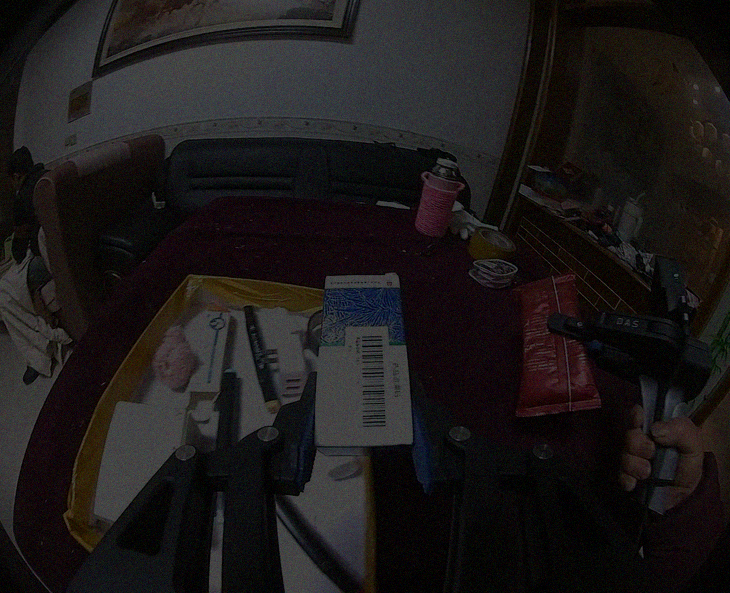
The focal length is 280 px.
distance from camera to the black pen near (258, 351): 10.4 in
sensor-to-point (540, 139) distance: 44.4 in
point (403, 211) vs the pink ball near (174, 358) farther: Point (403, 211)
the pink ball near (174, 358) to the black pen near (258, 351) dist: 3.4 in
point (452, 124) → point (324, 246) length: 63.7 in
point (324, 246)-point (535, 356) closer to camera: Point (535, 356)
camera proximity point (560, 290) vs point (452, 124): Point (560, 290)
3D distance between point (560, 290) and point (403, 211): 21.8 in
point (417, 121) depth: 58.0 in
